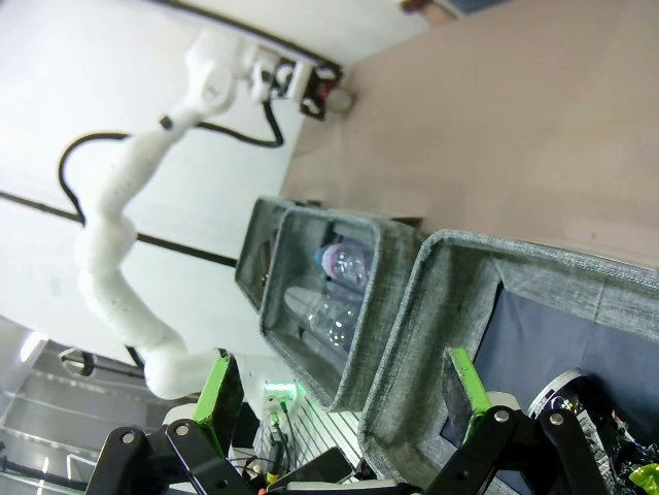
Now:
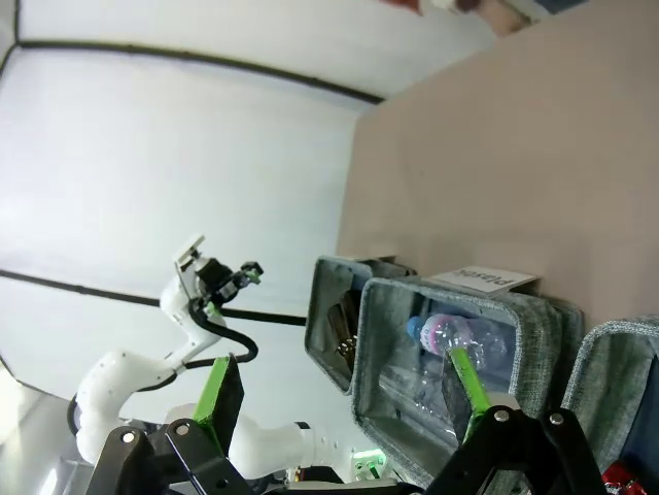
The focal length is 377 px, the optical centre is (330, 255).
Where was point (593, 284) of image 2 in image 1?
[463, 223]
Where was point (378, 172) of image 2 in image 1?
[323, 130]
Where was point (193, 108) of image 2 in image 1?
[173, 54]
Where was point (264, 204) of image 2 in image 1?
[223, 151]
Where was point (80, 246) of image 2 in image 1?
[48, 169]
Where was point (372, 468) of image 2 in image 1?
[282, 403]
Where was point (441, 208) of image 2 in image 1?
[363, 161]
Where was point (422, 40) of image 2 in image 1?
[400, 24]
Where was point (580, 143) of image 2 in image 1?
[474, 111]
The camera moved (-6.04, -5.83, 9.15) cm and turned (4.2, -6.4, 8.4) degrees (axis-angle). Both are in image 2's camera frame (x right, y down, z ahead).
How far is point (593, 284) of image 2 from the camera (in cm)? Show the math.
In image 1: (463, 223)
Lens distortion: too large to triangulate
Depth by eye: about 29.4 cm
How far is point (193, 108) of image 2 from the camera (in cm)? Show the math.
In image 1: (173, 54)
Lens distortion: too large to triangulate
Depth by eye: about 131.6 cm
